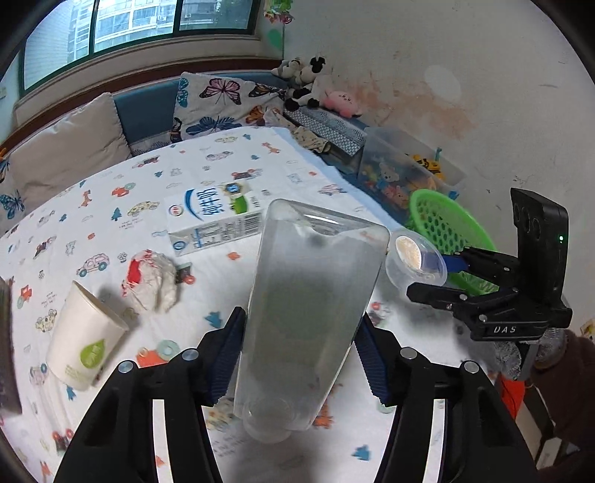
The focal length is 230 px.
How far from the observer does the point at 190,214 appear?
0.22m

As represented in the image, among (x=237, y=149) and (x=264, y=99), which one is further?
(x=264, y=99)

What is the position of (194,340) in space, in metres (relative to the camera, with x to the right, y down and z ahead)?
(-0.093, 0.080, 0.183)

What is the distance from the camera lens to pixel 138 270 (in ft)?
0.54

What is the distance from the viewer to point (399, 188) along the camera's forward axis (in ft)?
2.68

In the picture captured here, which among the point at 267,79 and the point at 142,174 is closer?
the point at 142,174

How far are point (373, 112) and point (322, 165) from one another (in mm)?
913

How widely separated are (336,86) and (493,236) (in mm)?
1169

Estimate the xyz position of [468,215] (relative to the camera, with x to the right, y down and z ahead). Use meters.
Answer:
(0.408, -0.089, 0.427)

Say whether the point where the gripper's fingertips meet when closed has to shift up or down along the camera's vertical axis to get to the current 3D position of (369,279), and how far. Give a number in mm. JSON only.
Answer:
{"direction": "up", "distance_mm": 24}

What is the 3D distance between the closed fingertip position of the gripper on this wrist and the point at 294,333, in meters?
0.03

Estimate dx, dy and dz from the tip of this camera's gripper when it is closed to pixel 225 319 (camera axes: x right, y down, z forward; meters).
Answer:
(-0.067, 0.028, 0.073)

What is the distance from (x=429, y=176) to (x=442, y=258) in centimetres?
61.7

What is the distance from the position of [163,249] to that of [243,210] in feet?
0.35

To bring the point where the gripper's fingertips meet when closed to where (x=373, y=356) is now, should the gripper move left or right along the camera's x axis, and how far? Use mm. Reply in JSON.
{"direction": "right", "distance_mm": 30}

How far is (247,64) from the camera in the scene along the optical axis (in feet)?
3.64

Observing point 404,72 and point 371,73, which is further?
point 371,73

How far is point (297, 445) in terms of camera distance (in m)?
0.14

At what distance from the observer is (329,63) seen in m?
0.96

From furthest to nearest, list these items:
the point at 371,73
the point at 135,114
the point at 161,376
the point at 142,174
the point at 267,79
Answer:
the point at 267,79 → the point at 371,73 → the point at 135,114 → the point at 142,174 → the point at 161,376

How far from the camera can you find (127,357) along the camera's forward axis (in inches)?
6.05

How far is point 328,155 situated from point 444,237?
792 millimetres

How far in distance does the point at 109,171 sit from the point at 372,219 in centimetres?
50.0

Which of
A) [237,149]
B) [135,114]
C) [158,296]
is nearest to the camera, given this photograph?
[158,296]

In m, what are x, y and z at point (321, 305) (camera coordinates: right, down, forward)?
(0.010, 0.022, 0.092)

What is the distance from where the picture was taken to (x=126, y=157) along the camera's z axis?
736 millimetres

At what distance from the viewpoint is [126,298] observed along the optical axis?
19.0 cm
